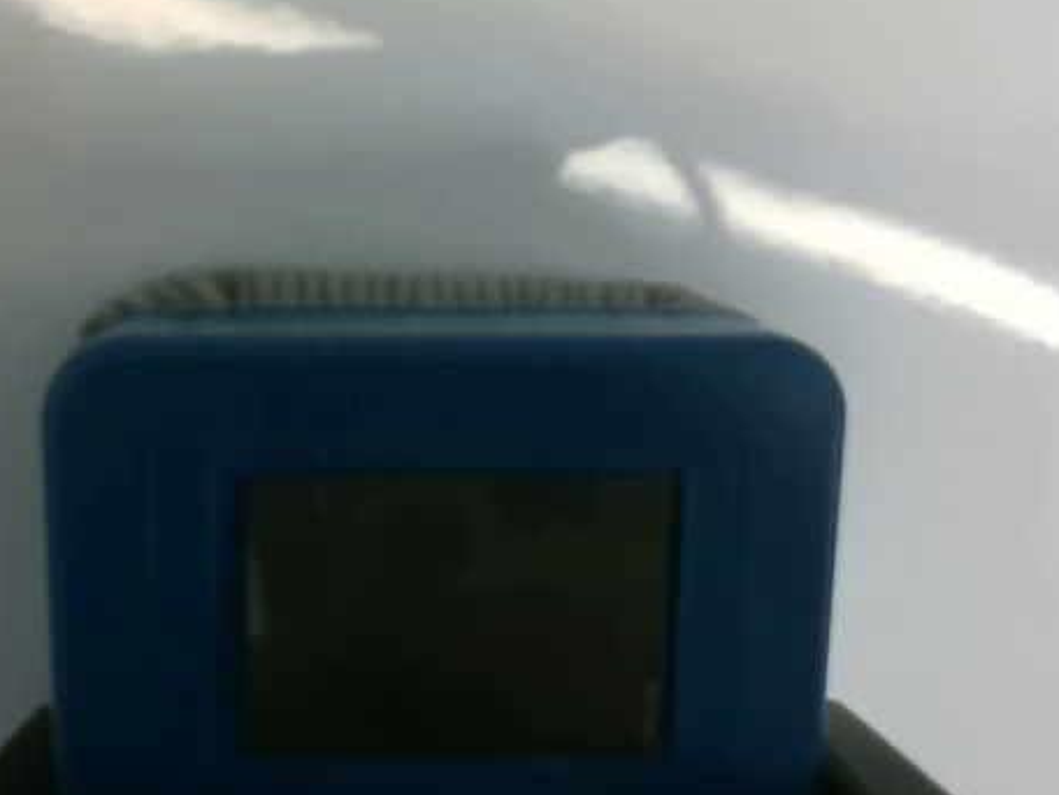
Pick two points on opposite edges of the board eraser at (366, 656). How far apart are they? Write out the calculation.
Physical size ≈ 5.4 cm
Edges: (56, 656), (825, 656)
Apparent size = 825 - 56 = 769 px
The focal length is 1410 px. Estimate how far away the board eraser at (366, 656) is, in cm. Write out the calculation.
Distance = focal length × physical size / apparent size = 1410 × 5.4 / 769 = 9.9 cm
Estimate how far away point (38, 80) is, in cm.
12.8
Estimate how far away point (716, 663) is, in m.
0.100
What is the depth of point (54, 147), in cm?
12.9
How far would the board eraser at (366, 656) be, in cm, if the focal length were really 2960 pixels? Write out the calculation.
Distance = focal length × physical size / apparent size = 2960 × 5.4 / 769 = 20.8 cm
